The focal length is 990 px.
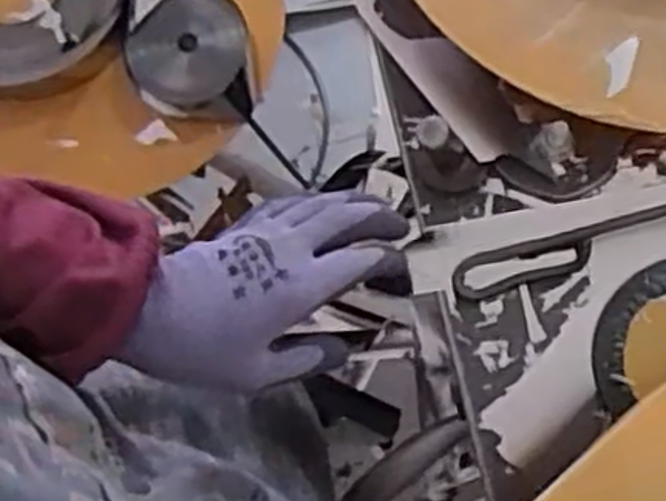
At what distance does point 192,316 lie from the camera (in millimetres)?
489

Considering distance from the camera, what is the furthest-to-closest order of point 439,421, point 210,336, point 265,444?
point 439,421
point 265,444
point 210,336

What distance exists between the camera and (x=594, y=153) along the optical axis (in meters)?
0.599

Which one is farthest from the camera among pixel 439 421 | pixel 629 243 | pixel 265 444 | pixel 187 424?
pixel 439 421

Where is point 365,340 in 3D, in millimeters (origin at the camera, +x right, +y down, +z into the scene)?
(45, 121, 1332)

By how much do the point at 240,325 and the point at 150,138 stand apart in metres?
0.575

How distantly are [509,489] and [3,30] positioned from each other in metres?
0.667

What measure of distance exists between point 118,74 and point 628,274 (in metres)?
0.593

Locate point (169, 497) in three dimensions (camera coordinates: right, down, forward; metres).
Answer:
(-0.081, 0.124, 0.519)

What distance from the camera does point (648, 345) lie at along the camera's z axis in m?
0.595

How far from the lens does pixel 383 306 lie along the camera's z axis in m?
1.366

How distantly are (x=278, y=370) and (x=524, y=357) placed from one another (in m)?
0.164

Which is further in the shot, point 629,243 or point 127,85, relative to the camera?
point 127,85

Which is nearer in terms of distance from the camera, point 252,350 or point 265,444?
point 252,350

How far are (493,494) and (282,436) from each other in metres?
0.317

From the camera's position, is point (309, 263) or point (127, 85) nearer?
point (309, 263)

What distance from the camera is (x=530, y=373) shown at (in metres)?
0.595

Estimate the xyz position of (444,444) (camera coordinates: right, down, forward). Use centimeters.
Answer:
(14.8, 25.6, 130.3)

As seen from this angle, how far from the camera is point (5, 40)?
3.204ft

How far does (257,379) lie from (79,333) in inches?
3.54

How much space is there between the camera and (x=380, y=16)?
25.06 inches

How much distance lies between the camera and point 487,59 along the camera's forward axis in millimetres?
573

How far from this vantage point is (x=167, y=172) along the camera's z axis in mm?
1040
